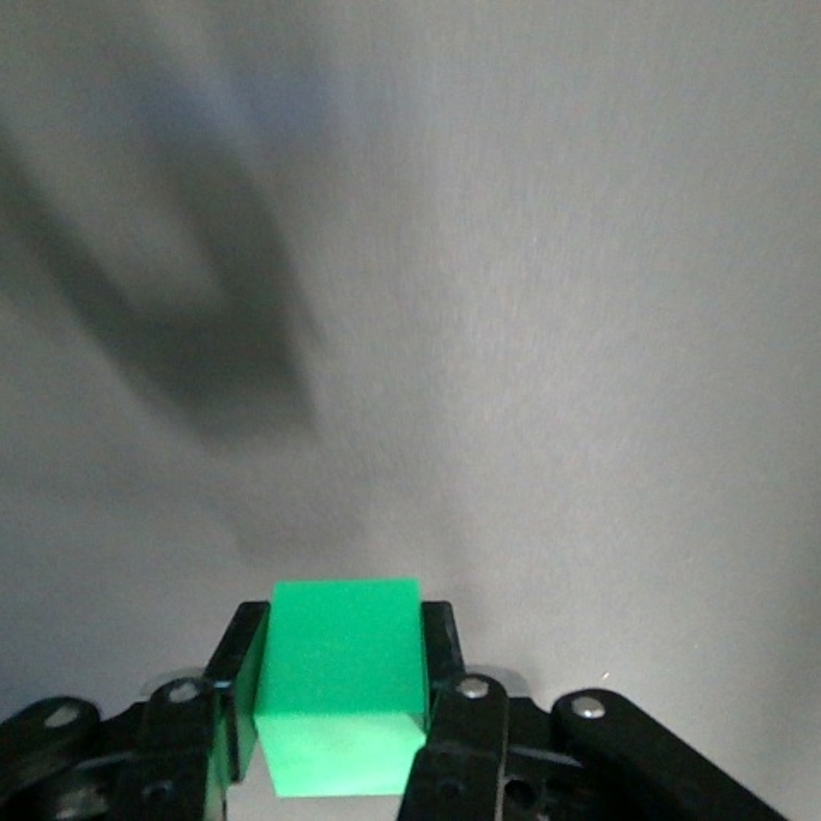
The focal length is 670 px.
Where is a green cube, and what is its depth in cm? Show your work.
Pixel: (339, 710)
Endpoints: (258, 690), (424, 686)
Size in the image = √((424 − 258)² + (690 − 686)²) = 166 px
True size ≈ 3.3 cm
Depth = focal length × true size ÷ size in the image = 670 × 3.3 ÷ 166 = 13.3 cm
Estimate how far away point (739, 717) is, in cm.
37.8
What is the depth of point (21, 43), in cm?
12.7
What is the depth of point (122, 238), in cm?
15.4
